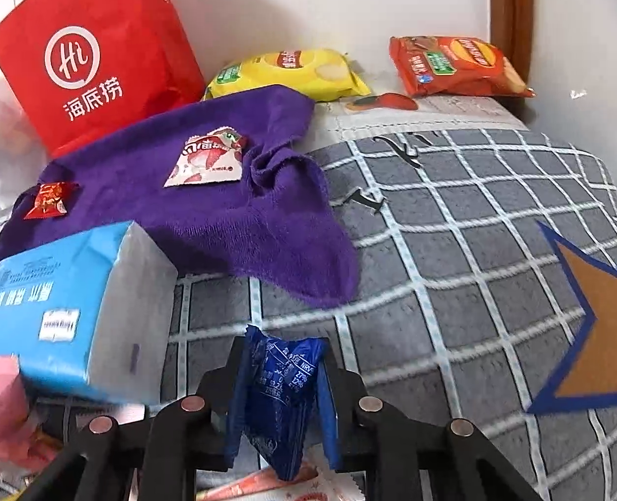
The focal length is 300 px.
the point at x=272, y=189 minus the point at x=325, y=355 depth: 7 centimetres
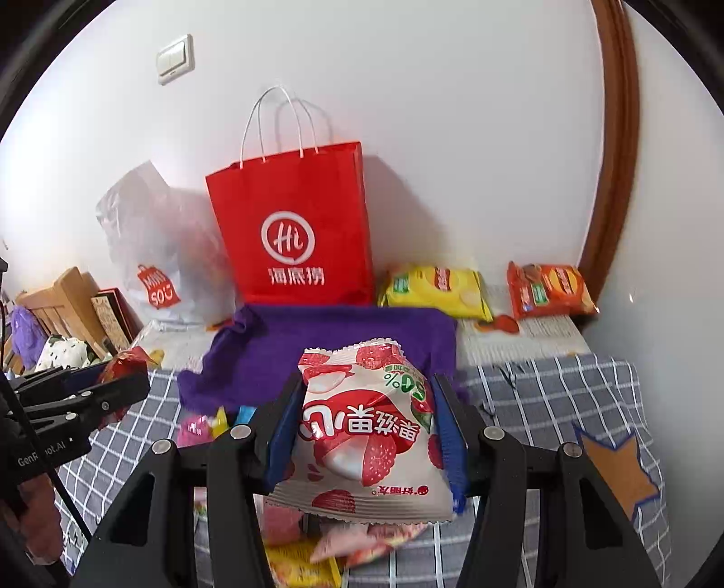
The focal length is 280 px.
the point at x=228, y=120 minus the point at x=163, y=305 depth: -7 centimetres
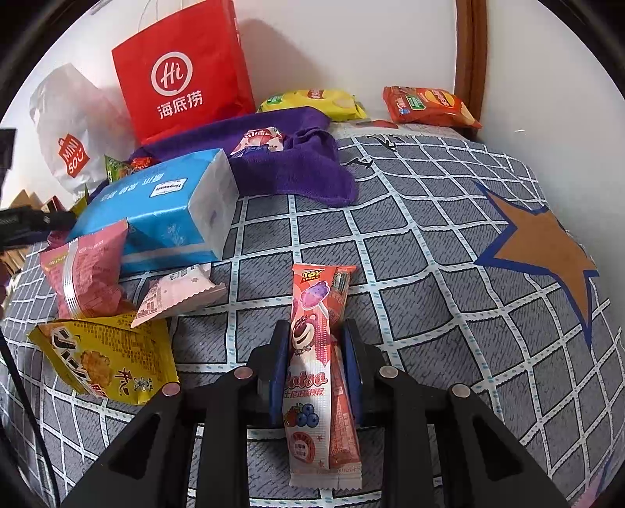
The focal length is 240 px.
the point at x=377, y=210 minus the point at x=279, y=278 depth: 3 centimetres
